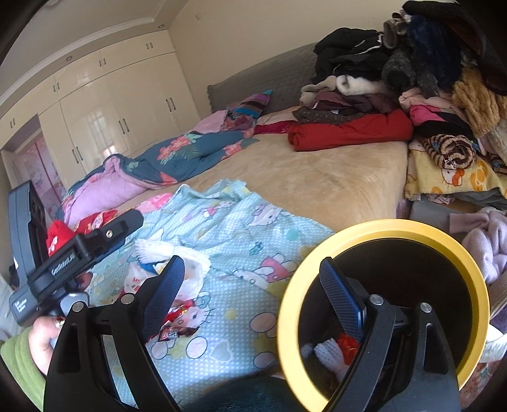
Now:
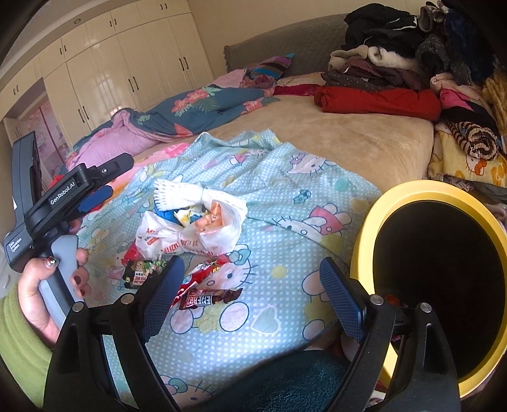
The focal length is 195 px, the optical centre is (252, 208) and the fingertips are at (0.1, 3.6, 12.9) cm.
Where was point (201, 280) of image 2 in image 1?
[174, 320]
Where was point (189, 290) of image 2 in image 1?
[164, 327]
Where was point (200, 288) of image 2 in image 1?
[172, 325]
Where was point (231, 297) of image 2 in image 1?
[191, 332]
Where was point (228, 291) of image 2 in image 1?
[190, 329]
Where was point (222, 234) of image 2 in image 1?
[184, 285]
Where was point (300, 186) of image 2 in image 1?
[255, 239]
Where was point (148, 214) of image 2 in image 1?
[133, 266]
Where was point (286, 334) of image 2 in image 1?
[238, 363]
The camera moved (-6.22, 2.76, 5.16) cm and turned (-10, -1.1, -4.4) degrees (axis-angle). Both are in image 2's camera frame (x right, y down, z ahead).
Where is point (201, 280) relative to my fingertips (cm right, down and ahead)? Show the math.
Match in image 1: (174, 320)
Lens distortion: too large to triangulate
Depth ≈ 21.1 cm
Right of the camera ≈ -5.9 cm
Down from the camera ≈ 8.5 cm
From the fingertips = (right, down, depth) - fingertips = (-5.9, 8.5, 21.1) - (0.1, 3.6, 12.9) = (-6.0, 4.9, 8.2) cm
If I closed now, would that point be between the fingertips? no
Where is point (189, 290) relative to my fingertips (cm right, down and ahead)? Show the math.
Match in image 1: (164, 327)
Lens distortion: too large to triangulate
Depth ≈ 19.4 cm
Right of the camera ≈ -7.0 cm
Down from the camera ≈ 9.1 cm
From the fingertips = (right, down, depth) - fingertips = (-7.0, 9.1, 19.4) - (0.1, 3.6, 12.9) = (-7.1, 5.5, 6.5) cm
If I closed now, would that point be between the fingertips? no
